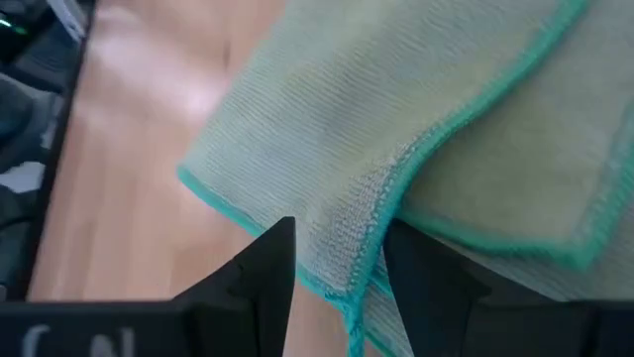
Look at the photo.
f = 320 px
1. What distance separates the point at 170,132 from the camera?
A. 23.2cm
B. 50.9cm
A
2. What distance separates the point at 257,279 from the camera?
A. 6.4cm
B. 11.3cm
A
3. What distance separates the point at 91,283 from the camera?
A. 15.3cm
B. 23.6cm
B
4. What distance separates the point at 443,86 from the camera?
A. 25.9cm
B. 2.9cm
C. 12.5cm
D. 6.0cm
C
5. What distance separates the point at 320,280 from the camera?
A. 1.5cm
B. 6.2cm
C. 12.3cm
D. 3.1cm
C
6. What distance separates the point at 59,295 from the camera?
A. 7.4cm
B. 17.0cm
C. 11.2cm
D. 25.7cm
D
